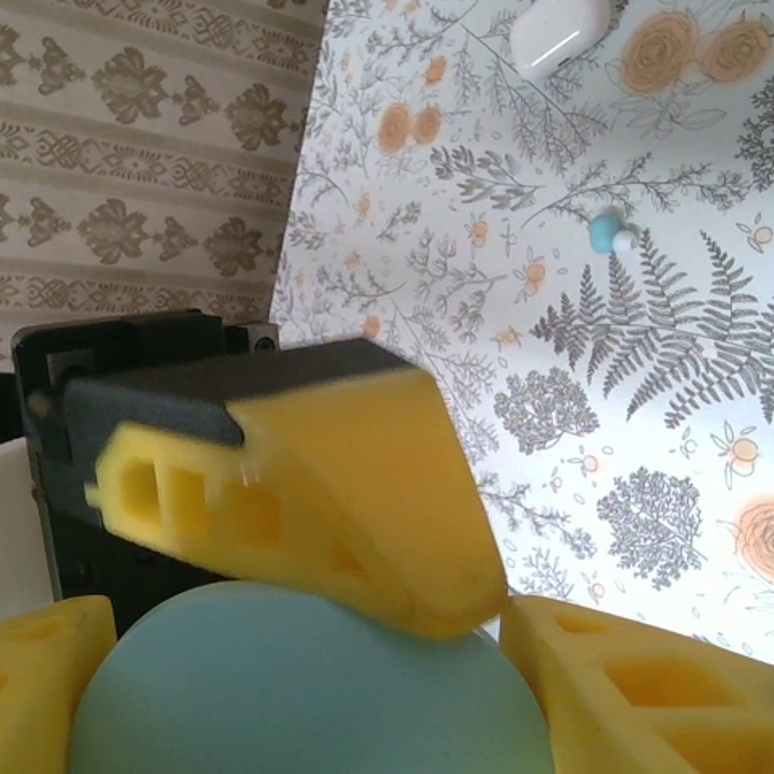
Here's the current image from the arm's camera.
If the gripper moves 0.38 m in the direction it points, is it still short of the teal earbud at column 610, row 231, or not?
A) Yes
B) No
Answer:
B
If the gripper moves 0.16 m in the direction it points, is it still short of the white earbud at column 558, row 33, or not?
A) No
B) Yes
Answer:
B
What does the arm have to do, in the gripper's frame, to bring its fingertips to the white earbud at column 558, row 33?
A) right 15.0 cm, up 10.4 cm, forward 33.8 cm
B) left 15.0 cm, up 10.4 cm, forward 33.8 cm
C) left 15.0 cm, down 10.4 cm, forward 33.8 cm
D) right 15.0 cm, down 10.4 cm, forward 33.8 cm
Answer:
A
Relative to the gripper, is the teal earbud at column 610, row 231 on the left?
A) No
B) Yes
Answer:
A
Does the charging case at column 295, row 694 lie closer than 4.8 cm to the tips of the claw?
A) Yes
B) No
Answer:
A
